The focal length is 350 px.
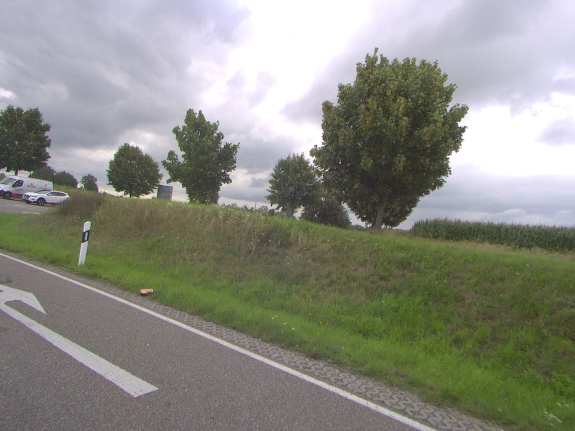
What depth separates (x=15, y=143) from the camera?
43530 millimetres

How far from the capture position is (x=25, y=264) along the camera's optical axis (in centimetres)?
733

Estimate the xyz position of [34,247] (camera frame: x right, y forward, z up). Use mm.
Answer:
(-6946, 9416, -836)

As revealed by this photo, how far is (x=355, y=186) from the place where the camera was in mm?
17581

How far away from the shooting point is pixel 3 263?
7123 millimetres

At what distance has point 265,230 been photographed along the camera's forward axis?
983cm

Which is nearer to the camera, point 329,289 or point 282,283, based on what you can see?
point 329,289

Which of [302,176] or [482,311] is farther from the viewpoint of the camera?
[302,176]

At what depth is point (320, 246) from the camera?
898 cm

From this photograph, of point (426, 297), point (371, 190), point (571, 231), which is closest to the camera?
point (426, 297)

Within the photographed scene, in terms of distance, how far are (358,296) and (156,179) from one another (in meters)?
60.5

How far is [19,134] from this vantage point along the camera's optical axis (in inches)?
1677

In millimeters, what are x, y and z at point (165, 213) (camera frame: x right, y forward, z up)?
(-4484, 12836, 57)

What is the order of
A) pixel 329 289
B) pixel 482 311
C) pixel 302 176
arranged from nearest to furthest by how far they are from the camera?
1. pixel 482 311
2. pixel 329 289
3. pixel 302 176

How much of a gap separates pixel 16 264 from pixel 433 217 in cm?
2982

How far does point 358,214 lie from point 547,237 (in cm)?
1864

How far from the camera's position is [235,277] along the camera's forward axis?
27.7 ft

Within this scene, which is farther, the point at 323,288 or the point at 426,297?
the point at 323,288

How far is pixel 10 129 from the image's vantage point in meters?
45.4

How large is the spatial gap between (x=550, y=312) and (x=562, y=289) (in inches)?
23.6

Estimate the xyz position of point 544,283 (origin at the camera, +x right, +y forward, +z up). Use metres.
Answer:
(4.35, 6.19, -1.11)

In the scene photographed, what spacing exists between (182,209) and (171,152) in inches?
365

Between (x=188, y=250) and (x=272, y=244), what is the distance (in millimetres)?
2611
